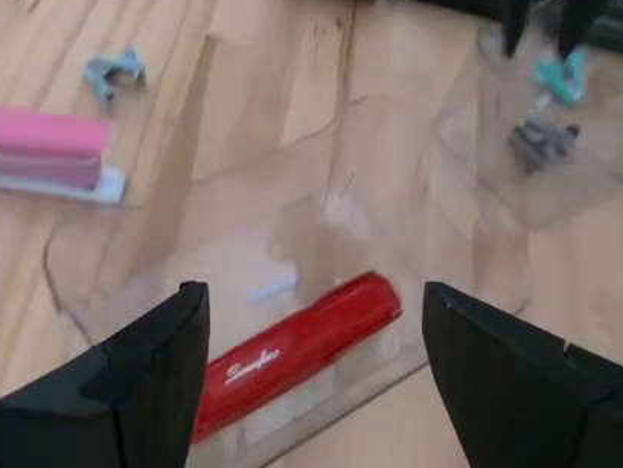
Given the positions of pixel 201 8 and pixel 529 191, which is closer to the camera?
pixel 529 191

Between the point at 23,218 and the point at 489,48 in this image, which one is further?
the point at 489,48

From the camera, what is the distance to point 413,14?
0.542 meters

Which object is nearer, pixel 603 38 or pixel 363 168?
pixel 363 168

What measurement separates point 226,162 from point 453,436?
10.92 inches

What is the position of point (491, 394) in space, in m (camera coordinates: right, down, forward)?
(0.029, 0.026, 0.082)

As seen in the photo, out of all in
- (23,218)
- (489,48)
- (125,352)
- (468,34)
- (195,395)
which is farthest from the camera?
(468,34)

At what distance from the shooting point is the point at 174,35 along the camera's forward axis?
18.21 inches

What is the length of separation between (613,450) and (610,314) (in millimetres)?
441

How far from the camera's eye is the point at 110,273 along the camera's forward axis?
0.361 metres

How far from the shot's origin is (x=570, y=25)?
26.8 cm

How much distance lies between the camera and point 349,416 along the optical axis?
1.176 feet

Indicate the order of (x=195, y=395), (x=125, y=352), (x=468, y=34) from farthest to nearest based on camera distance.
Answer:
(x=468, y=34), (x=195, y=395), (x=125, y=352)

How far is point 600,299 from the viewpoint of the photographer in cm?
44.3

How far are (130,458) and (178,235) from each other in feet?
1.092

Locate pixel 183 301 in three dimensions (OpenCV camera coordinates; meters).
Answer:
(-0.025, 0.013, 0.094)

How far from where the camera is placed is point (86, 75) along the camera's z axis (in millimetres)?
415

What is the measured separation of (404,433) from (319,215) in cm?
17.8

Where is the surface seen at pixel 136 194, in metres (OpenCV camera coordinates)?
(-0.143, -0.032, 0.391)

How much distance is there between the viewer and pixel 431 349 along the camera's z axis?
104 millimetres

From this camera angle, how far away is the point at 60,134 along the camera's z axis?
0.314 m

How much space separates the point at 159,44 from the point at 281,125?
14.3 centimetres

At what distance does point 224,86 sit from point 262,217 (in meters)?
0.138
